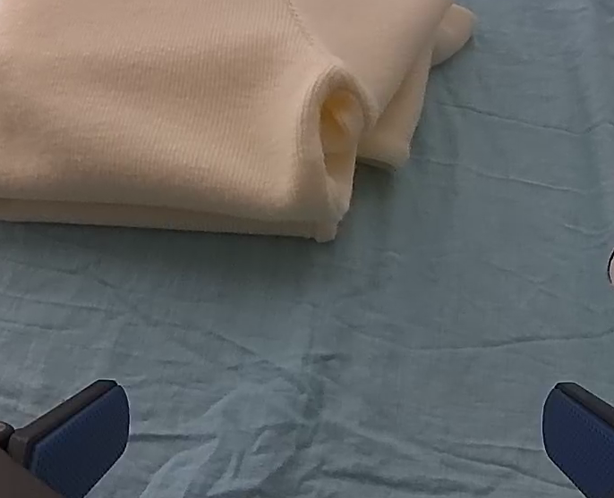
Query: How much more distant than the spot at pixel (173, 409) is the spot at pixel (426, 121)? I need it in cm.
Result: 7.5 cm
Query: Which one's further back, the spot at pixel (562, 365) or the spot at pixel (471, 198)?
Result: The spot at pixel (471, 198)
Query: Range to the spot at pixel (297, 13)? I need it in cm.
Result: 28.9 cm
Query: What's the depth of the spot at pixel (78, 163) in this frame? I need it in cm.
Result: 25.9 cm
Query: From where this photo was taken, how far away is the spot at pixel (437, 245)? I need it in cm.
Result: 28.3 cm
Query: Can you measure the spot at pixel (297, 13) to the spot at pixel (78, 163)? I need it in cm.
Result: 11.8 cm
